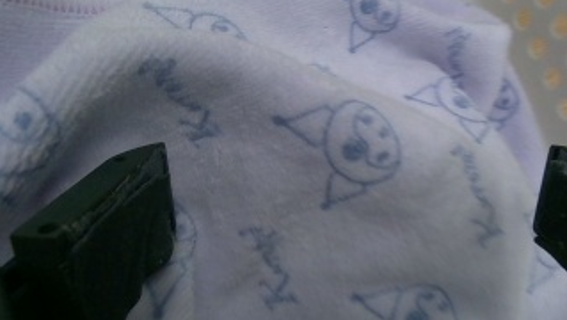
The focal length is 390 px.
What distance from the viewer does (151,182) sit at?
3.22 inches

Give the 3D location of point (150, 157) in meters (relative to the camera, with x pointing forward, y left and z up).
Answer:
(0.083, 0.028, 0.001)

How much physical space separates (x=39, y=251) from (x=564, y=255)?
9.8 cm

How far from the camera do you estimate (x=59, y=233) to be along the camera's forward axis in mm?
58

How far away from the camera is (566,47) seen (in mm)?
142

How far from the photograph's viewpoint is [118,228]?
7.1 cm

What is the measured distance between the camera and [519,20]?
16.2cm

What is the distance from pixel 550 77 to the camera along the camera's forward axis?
0.154 metres

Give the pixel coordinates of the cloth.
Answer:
(329, 171)

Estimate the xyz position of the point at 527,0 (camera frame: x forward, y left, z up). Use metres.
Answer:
(0.155, -0.104, 0.068)

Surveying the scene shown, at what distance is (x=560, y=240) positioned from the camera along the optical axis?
0.259ft

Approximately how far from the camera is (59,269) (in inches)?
2.34
